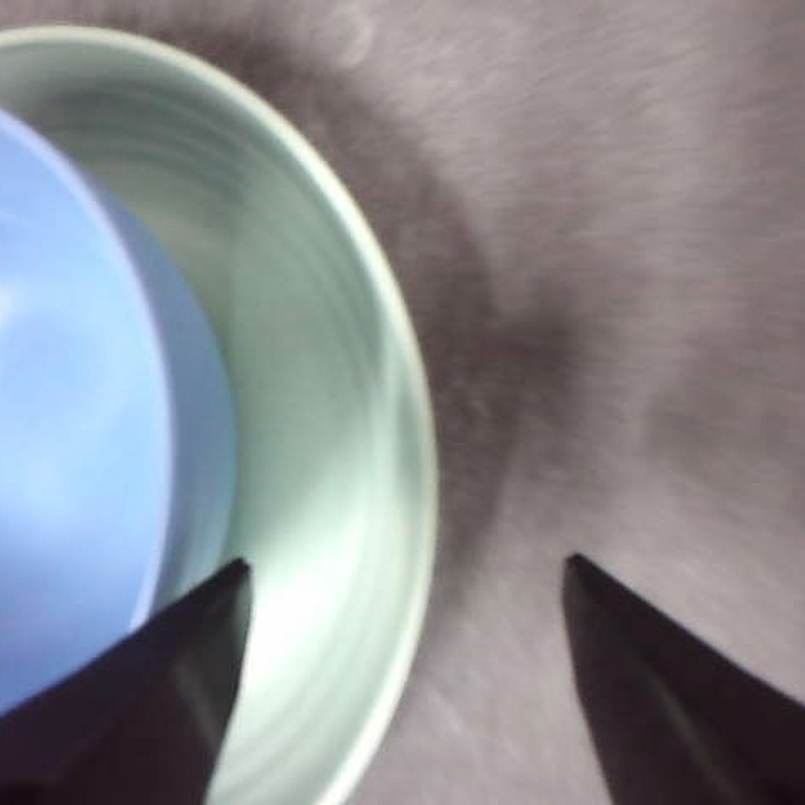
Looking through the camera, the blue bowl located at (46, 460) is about 19.6cm away.
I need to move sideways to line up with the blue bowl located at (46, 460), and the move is 9.3cm to the left.
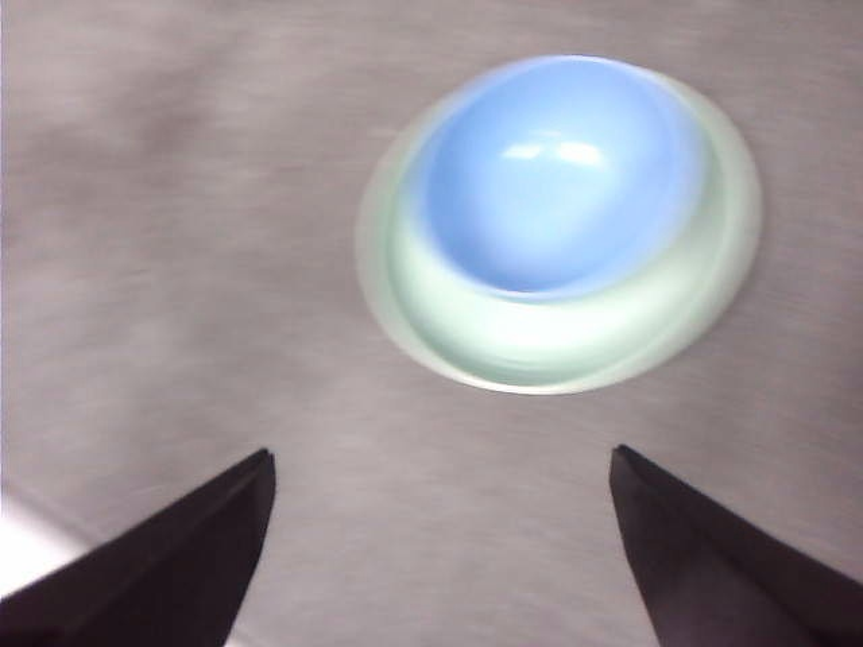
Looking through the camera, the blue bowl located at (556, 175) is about 36.0cm away.
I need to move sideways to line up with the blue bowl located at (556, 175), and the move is 6.7cm to the right.
